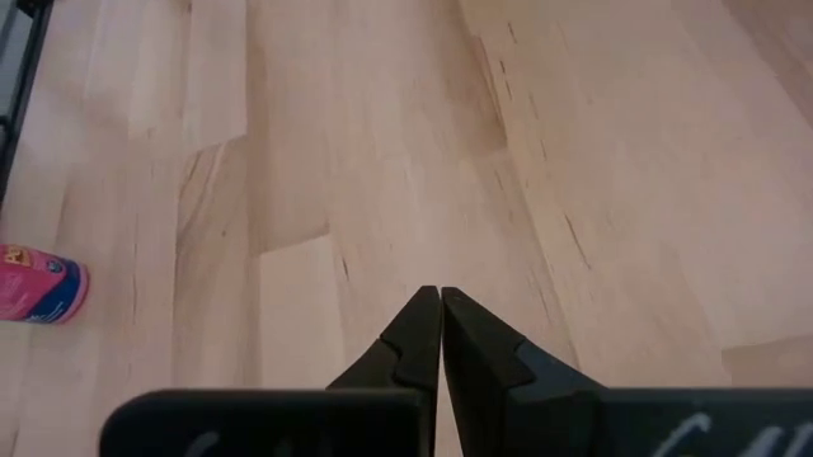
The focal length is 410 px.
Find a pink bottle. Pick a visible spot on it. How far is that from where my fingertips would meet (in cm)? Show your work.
Where the fingertips would meet: at (443, 302), depth ≈ 10.9 cm
Pink bottle: at (43, 279), depth ≈ 21.2 cm
Ahead = object depth - fingertip depth = 21.2 - 10.9 = 10.3 cm
Right of the fingertips ≈ -19.8 cm
Down from the fingertips ≈ 0.6 cm
Straight-line distance = √(ahead² + right² + down²) = √(10.3² + (-19.8)² + 0.6²) = 22.3 cm
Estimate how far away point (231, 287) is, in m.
0.21
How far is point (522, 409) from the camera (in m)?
0.05
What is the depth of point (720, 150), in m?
0.17
